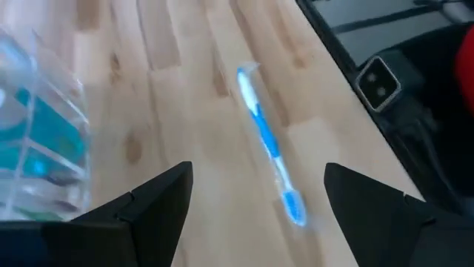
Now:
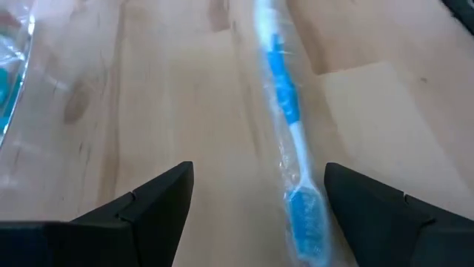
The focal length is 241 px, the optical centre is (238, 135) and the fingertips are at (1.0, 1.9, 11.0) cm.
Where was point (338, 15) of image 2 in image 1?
[293, 87]
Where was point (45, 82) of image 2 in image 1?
[105, 134]
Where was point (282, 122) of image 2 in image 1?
[270, 157]
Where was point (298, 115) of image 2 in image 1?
[278, 152]
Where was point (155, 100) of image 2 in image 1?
[189, 146]
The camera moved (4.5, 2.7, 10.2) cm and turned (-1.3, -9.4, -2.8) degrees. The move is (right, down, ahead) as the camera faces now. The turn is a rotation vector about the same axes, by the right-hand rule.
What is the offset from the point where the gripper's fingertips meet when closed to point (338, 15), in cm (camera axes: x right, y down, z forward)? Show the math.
Same point in image 1: (293, 87)
Lens distortion: small
Without the rotation = (293, 87) rotated by (1.3, 9.4, 2.8) degrees = (340, 82)
Disparity in y = 82 - 15 = 67 px
Pixels from centre = 82 - 135 = -53 px
Depth = (focal length * move down - pixels from centre * move ahead) / disparity = (241 * 2.7 - (-53) * 10.2) / 67 = (650.7 - (-540.6)) / 67 = 1191.3 / 67 = 17.8 cm
Right of the camera = (x - centre x) * depth / focal length = (338 - 238) * 17.8 / 241 = 7.4 cm
Down from the camera = (y - centre y) * depth / focal length = (15 - 135) * 17.8 / 241 = -8.9 cm
Offset = (right, down, depth) - fingertips = (7.4, -8.9, 17.8) - (1.0, 1.9, 11.0) = (6.4, -10.8, 6.8) cm
Between the fingers? no
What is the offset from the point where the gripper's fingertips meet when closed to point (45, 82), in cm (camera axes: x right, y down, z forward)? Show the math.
Same point in image 1: (105, 134)
Lens distortion: small
Without the rotation = (105, 134) rotated by (1.3, 9.4, 2.8) degrees = (153, 124)
Disparity in x = 153 - 45 = 108 px
Pixels from centre = 153 - 238 = -85 px
Depth = (focal length * move right - pixels from centre * move ahead) / disparity = (241 * 4.5 - (-85) * 10.2) / 108 = (1084.5 - (-867)) / 108 = 1951.5 / 108 = 18.1 cm
Right of the camera ~ -14.7 cm
Down from the camera ~ -4.0 cm
Offset = (right, down, depth) - fingertips = (-14.7, -4.0, 18.1) - (1.0, 1.9, 11.0) = (-15.7, -5.9, 7.1) cm
Between the fingers? no
